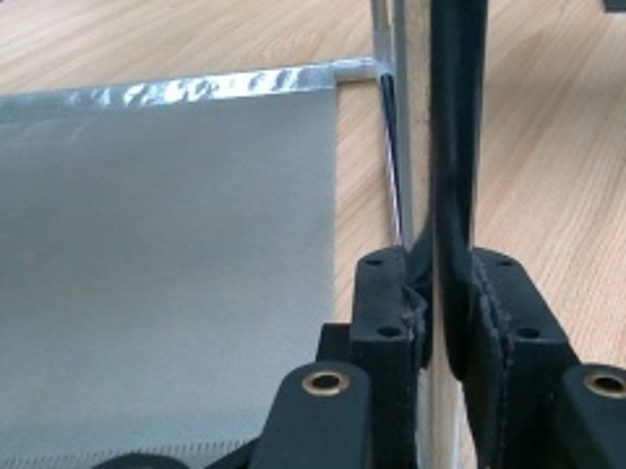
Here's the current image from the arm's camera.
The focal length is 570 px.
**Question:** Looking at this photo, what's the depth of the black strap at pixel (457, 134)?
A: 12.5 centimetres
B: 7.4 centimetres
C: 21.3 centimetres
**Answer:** B

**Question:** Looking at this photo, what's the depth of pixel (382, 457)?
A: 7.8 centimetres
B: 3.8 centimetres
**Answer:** A

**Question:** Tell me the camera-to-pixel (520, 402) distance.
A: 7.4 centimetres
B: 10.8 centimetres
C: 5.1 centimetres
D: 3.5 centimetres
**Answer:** A

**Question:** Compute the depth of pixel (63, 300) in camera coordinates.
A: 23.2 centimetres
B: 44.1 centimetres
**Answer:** A

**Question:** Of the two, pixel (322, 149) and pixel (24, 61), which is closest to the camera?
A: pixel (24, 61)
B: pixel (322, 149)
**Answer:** B

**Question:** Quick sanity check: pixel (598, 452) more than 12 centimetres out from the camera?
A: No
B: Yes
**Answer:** A

